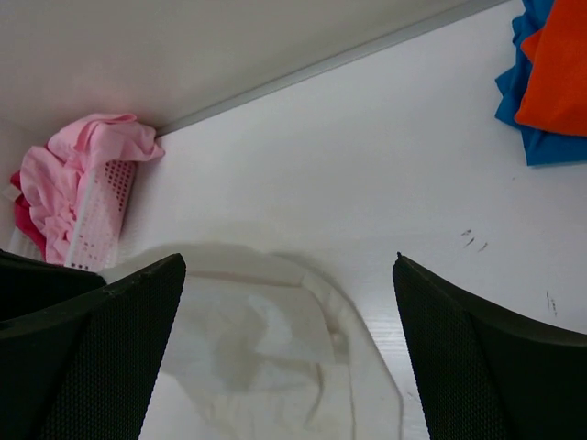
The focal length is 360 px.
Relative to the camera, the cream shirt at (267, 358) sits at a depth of 0.448 meters.
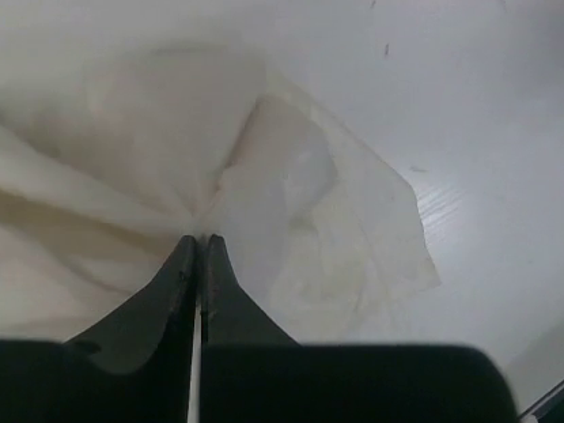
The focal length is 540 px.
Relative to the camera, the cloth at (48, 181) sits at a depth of 0.322 meters.
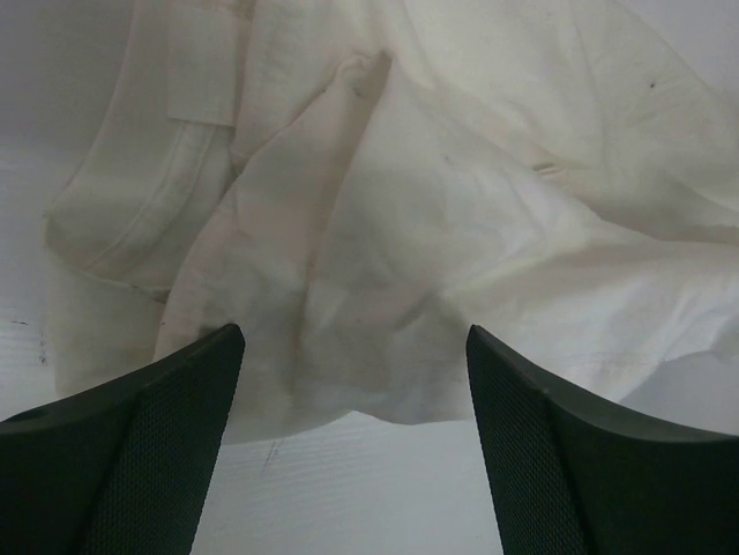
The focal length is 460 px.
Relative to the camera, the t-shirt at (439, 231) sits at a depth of 0.154 meters.
